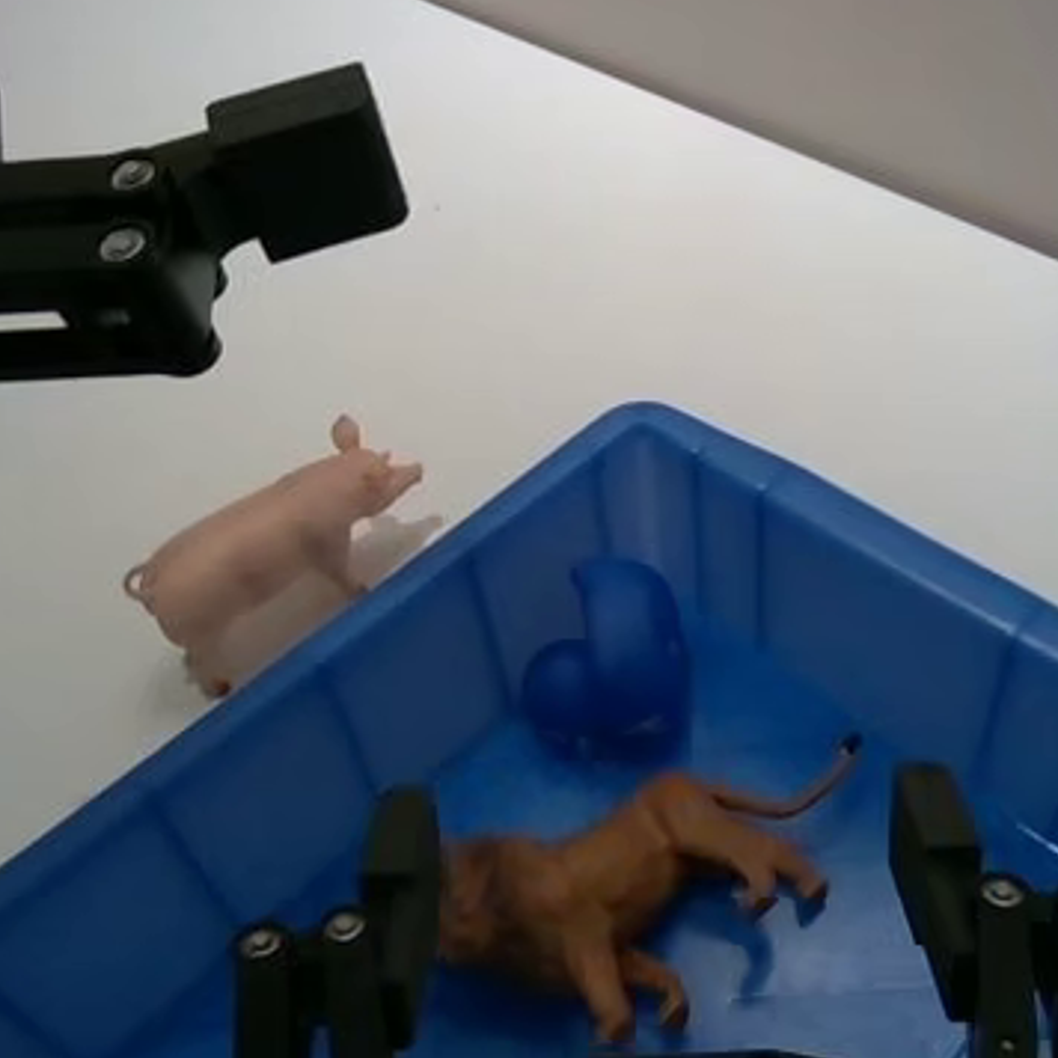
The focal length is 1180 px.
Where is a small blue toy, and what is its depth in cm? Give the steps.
Pixel: (613, 687)
Edge pixels: (606, 560), (606, 747)
Size in the image = 747 - 560 = 187 px
True size ~ 5.2 cm
Depth = focal length * true size / size in the image = 1180 * 5.2 / 187 = 32.8 cm
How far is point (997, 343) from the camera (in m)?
0.448
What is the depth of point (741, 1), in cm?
53.9
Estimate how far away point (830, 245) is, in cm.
49.9
